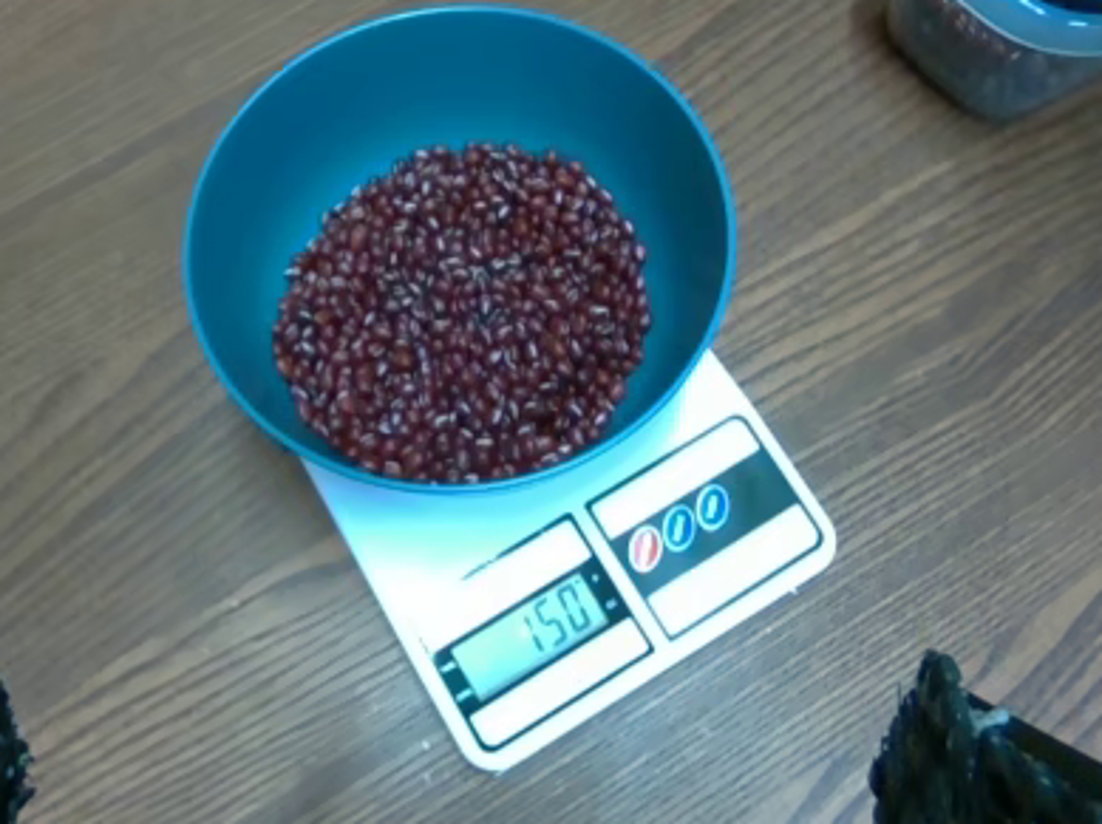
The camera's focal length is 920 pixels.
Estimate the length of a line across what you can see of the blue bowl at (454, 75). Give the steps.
Real size ≈ 16.9 cm
Edges: (185, 249), (735, 249)
Size in pixels = 735 - 185 = 550 px
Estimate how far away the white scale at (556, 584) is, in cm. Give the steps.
Real size ≈ 15.1 cm
Edges: (395, 625), (758, 415)
Size in pixels = √((758 - 395)² + (625 - 415)²) = 419 px
Depth = focal length × real size / size in pixels = 920 × 15.1 / 419 = 33.2 cm
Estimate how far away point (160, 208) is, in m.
0.41
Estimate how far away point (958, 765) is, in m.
0.09
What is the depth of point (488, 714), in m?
0.31
